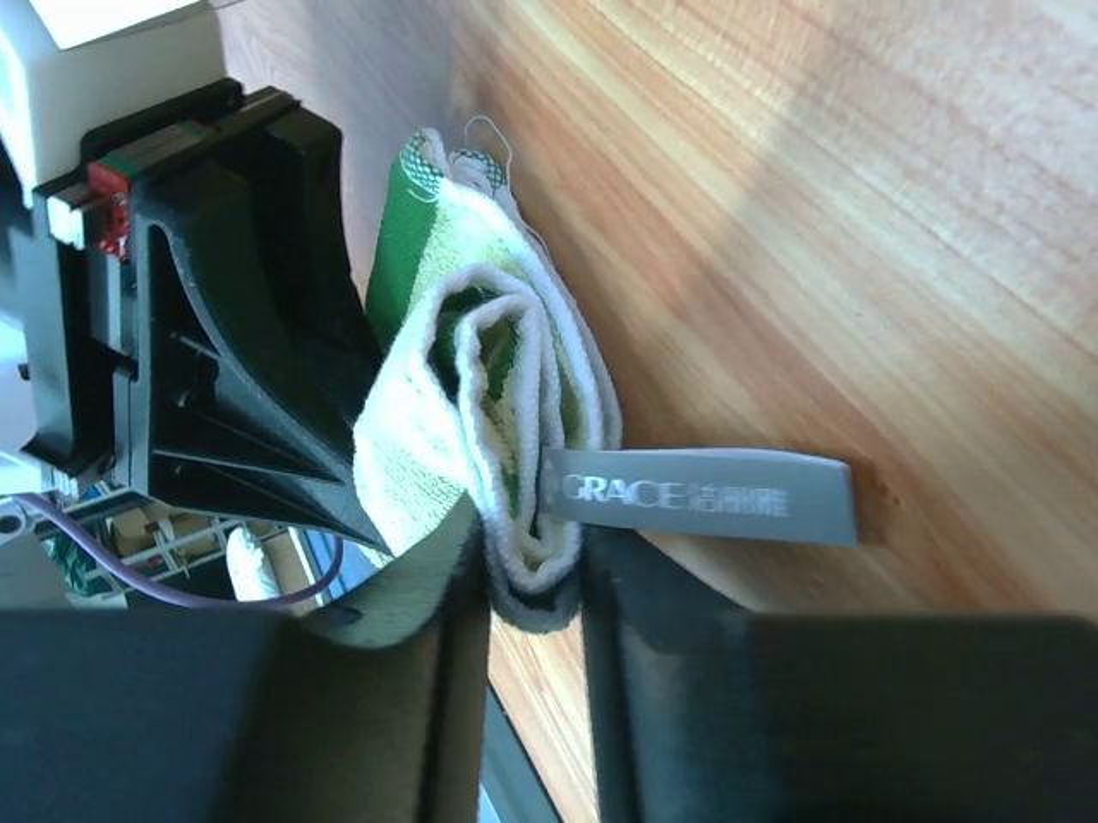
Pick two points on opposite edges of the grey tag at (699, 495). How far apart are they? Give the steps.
Actual size ≈ 1.3 cm
Edge pixels: (697, 534), (703, 449)
Size in pixels = sqrt((703 - 697)^2 + (534 - 449)^2) = 85 px
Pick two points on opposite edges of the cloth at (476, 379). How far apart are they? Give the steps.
Actual size ≈ 4.9 cm
Edge pixels: (382, 371), (614, 392)
Size in pixels = sqrt((614 - 382)^2 + (392 - 371)^2) = 233 px
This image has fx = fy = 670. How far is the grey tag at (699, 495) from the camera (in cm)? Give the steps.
Depth = focal length * actual size / size in pixels = 670 * 1.3 / 85 = 10.2 cm
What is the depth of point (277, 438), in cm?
17.6
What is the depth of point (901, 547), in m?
0.09
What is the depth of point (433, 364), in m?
0.13
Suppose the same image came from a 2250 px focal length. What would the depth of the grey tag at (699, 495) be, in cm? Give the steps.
Depth = focal length * actual size / size in pixels = 2250 * 1.3 / 85 = 34.4 cm
